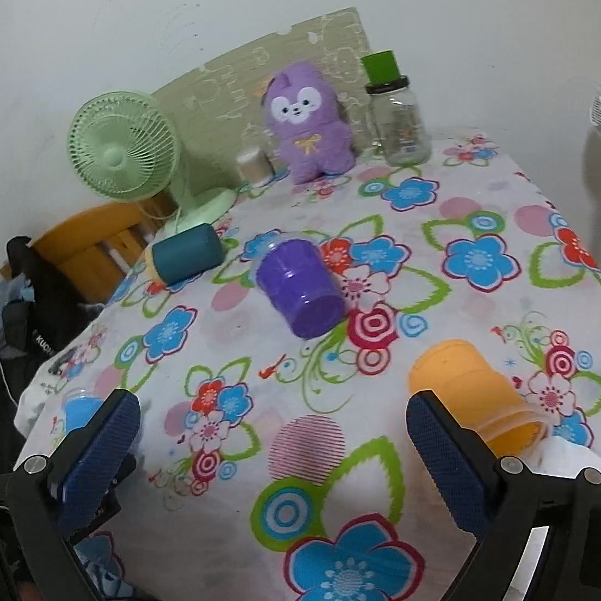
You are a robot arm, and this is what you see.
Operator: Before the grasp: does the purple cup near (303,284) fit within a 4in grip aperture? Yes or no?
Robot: Yes
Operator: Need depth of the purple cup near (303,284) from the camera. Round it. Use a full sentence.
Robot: Relative to the camera, the purple cup near (303,284) sits at a depth of 11in.
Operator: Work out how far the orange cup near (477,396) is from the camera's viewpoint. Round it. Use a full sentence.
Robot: The photo places the orange cup near (477,396) at a depth of 5in.
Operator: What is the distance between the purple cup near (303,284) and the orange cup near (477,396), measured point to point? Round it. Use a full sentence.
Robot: From the purple cup near (303,284) to the orange cup near (477,396) it is 7in.
